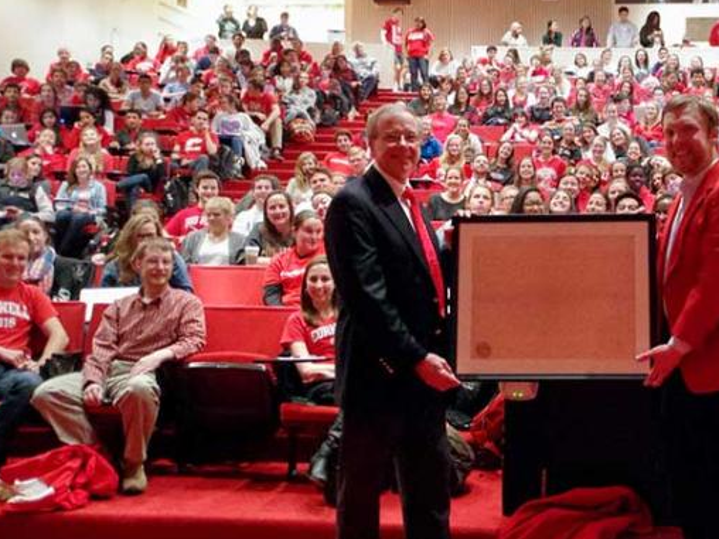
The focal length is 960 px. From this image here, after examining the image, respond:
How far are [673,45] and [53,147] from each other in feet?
35.4

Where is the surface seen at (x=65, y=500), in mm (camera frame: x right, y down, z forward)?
(-995, 787, 3366)

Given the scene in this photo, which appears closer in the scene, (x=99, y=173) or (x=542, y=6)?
(x=99, y=173)

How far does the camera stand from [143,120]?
33.4 ft

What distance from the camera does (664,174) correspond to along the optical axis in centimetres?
705

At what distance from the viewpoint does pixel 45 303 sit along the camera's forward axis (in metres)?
4.04

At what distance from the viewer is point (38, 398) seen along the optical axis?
12.0 feet

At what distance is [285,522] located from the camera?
10.5 feet

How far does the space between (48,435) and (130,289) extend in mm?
857

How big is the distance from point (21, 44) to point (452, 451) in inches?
204

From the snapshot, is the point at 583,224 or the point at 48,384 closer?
the point at 583,224

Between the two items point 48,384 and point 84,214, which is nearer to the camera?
point 48,384

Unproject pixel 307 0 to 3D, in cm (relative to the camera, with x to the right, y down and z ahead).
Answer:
(-12, -61, 221)

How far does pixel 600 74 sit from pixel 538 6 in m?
5.68

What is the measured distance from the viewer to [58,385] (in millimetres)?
3693

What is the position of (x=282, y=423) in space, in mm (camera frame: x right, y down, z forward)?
(-292, 590, 3710)

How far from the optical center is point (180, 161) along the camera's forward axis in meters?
8.48

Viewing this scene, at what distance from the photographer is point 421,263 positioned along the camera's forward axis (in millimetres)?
2392

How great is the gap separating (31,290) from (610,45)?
1300 cm

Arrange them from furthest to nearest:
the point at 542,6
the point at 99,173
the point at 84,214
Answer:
the point at 542,6
the point at 99,173
the point at 84,214

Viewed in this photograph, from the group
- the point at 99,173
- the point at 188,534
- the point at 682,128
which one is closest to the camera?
the point at 682,128

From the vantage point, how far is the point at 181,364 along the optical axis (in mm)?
3776

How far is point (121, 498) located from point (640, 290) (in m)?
2.09
